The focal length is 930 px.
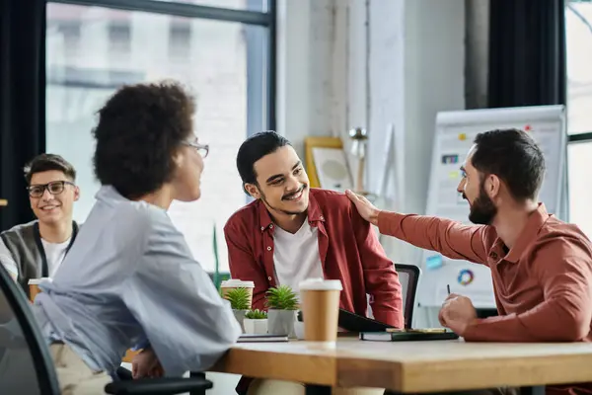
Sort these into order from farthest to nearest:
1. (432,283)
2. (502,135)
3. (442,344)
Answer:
(432,283) > (502,135) > (442,344)

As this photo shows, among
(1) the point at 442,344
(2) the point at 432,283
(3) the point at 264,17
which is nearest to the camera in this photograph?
(1) the point at 442,344

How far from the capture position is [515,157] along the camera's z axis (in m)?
2.24

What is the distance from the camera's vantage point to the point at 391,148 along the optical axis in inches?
224

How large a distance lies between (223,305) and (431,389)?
1.69 feet

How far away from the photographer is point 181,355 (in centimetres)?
178

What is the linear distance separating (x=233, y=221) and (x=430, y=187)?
2691mm

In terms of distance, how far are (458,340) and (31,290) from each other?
1.22m

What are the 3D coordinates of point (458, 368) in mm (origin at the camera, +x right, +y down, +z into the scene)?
(268, 282, 1529)

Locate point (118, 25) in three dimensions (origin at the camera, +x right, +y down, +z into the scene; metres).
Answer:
(-1.13, -1.09, 5.89)

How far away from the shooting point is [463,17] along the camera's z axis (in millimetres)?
5801

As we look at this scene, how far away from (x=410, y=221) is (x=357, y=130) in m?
2.95

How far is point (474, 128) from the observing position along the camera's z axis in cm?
532

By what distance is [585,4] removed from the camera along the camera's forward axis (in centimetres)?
538

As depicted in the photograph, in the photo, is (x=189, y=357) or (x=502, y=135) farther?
(x=502, y=135)

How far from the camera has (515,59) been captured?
5.42m

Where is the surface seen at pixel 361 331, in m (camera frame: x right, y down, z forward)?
(0.16, 0.33, 2.29)

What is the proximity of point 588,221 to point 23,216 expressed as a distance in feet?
10.5

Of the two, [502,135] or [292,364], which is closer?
[292,364]

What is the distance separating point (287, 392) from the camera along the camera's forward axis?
96.8 inches

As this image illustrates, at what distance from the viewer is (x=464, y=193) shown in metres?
2.34

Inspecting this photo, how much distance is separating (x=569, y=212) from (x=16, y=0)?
3.41 m

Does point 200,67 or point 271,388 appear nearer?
point 271,388
